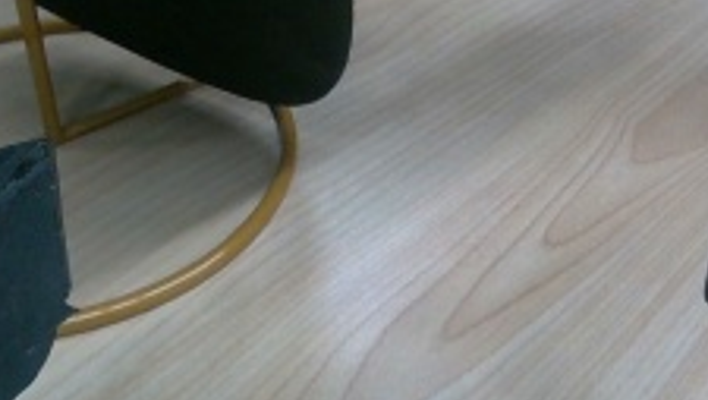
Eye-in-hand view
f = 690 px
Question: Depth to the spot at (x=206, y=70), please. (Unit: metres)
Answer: 0.209

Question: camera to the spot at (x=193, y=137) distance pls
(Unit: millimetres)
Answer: 234

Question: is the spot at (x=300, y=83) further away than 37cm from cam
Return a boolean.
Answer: false

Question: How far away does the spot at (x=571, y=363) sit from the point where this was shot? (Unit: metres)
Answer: 0.181

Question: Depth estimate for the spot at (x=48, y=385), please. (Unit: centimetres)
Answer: 16.3

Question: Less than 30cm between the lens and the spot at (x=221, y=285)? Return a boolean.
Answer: true

